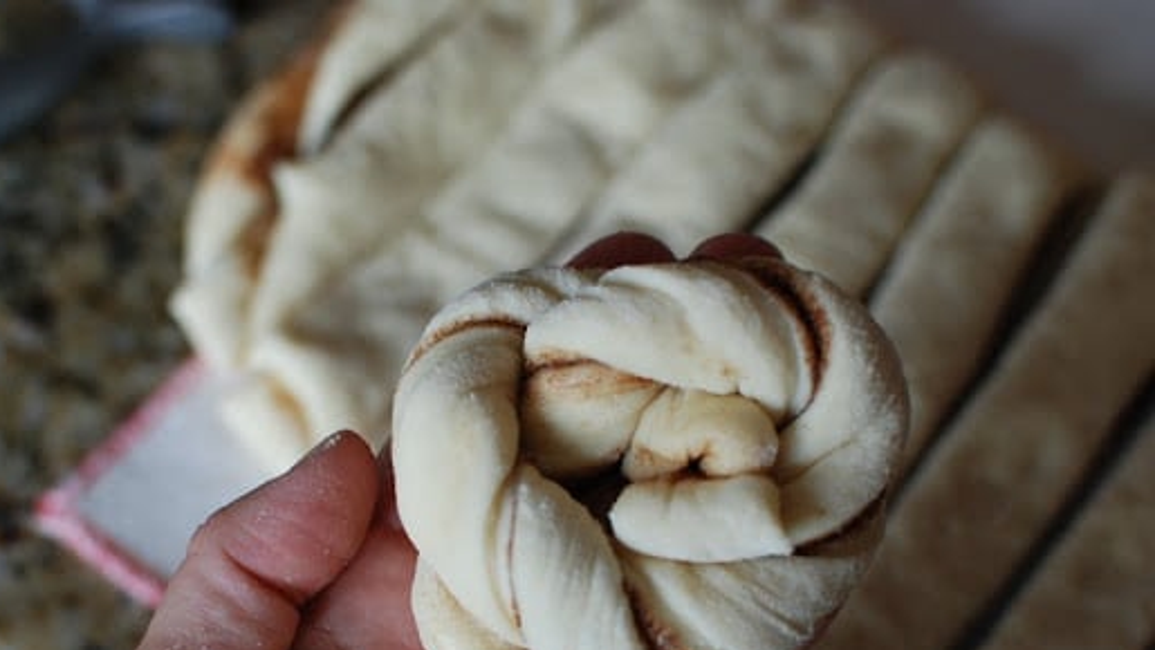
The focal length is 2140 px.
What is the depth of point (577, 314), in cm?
33.5
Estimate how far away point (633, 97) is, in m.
0.495
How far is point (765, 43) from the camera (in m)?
0.503
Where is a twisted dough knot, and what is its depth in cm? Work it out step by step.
Location: (644, 474)
Edge pixels: (411, 536), (904, 393)
Span in pixels = √((904 - 411)² + (536 - 393)²) = 513 px
Actual span ≈ 8.0 cm
Depth = focal length × actual span / span in pixels = 2140 × 8.0 / 513 = 33.4 cm
